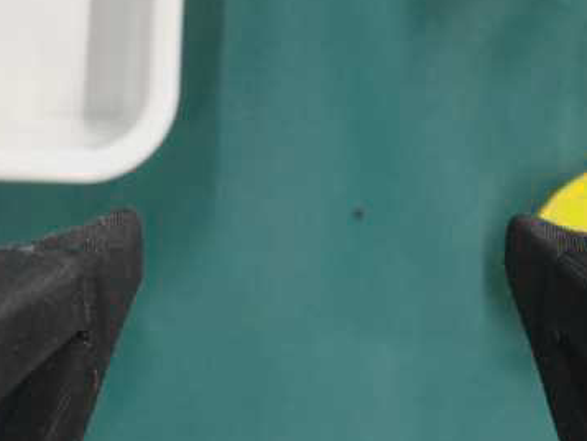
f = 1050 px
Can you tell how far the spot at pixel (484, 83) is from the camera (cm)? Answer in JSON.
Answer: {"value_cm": 39}
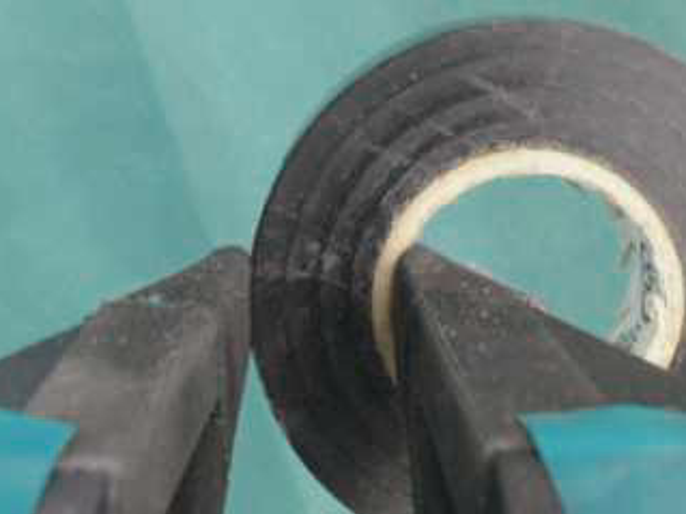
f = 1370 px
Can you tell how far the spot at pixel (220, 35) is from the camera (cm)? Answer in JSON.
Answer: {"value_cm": 27}
